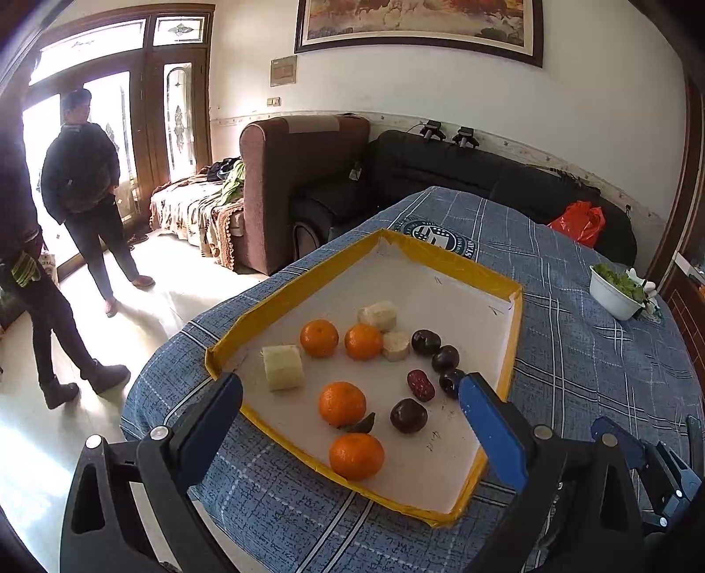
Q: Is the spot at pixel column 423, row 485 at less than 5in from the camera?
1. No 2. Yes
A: 1.
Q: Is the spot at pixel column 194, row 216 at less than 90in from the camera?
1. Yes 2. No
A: 1.
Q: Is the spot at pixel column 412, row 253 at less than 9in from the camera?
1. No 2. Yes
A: 1.
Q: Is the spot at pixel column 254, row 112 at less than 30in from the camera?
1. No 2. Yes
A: 1.
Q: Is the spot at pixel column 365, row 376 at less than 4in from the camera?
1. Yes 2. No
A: 2.
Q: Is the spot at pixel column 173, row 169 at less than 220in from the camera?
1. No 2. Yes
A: 2.
